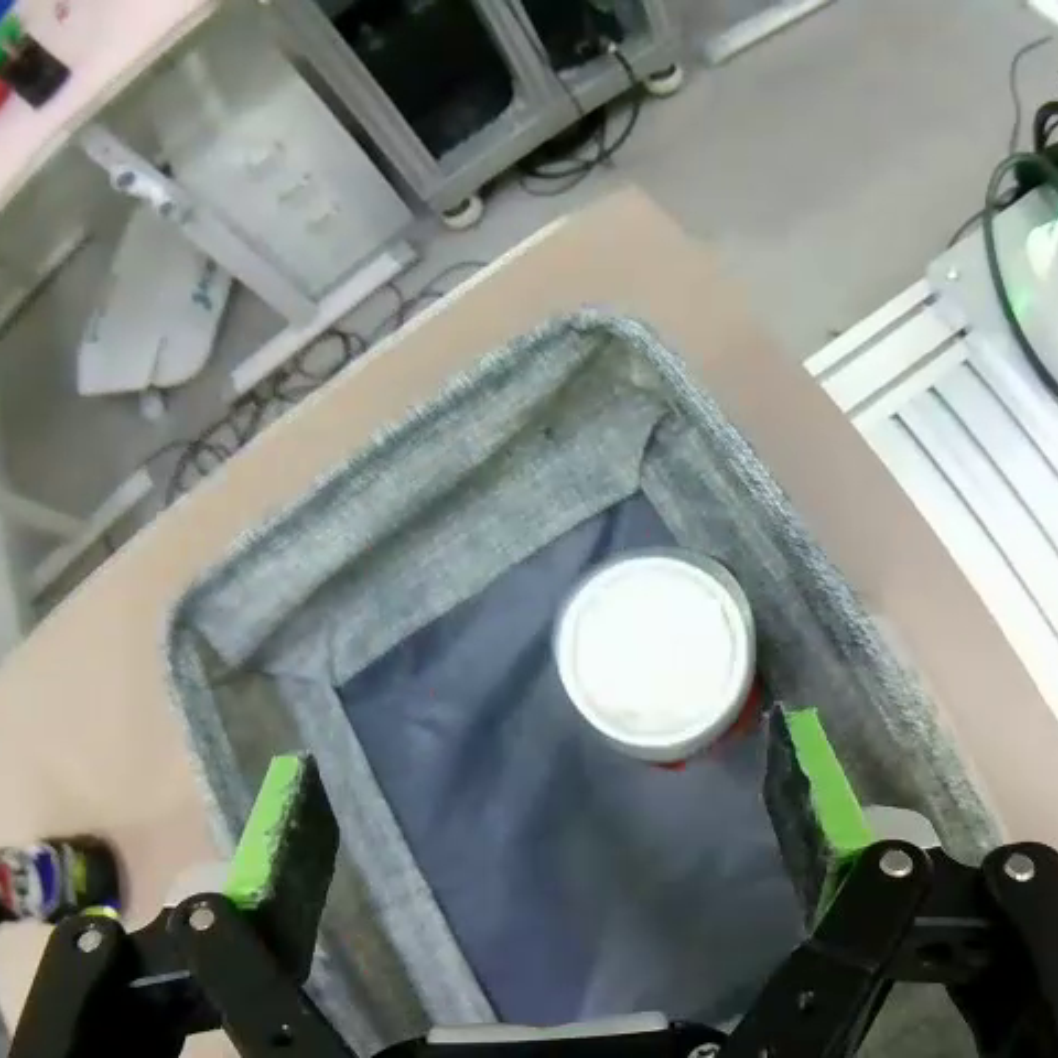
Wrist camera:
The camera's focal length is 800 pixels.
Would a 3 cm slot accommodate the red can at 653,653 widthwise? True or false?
false
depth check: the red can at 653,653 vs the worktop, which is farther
the worktop
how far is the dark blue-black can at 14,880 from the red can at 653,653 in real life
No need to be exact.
about 32 cm
